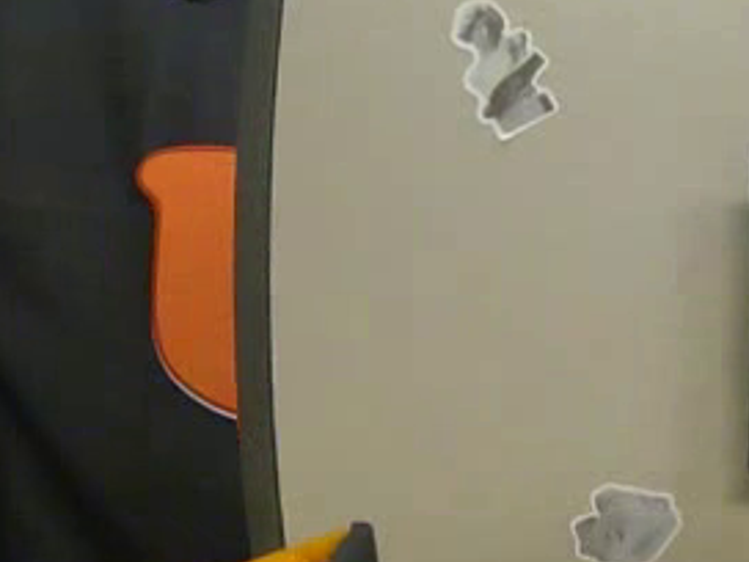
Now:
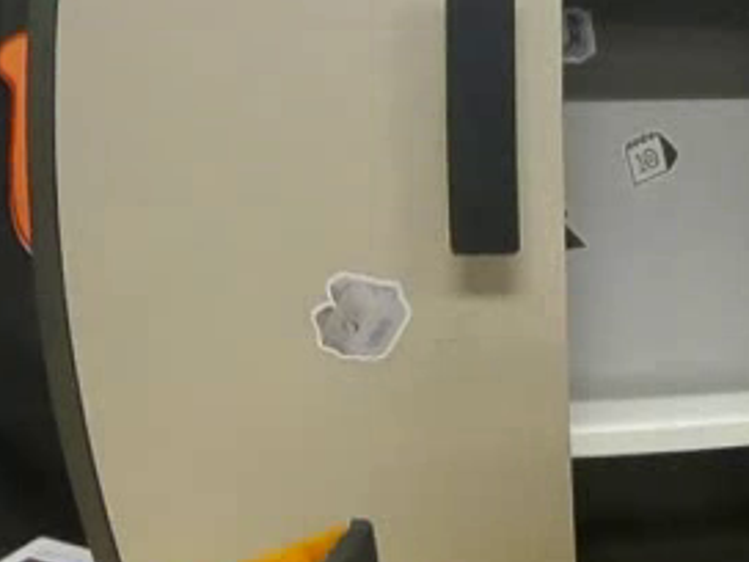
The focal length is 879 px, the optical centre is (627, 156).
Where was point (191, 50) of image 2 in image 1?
[435, 233]
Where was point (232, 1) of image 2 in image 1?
[485, 178]
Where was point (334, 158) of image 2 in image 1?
[604, 358]
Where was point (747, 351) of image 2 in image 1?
out of view
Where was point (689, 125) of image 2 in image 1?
out of view
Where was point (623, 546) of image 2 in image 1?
out of view
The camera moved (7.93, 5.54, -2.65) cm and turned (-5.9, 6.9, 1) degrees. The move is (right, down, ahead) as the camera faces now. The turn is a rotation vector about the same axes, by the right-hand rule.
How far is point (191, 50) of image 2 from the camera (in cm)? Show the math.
Match in image 1: (435, 233)
Lens distortion: too large to triangulate
Depth ≈ 35.9 cm
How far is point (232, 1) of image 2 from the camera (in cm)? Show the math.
Match in image 1: (485, 178)
Lens distortion: too large to triangulate
Depth ≈ 36.1 cm
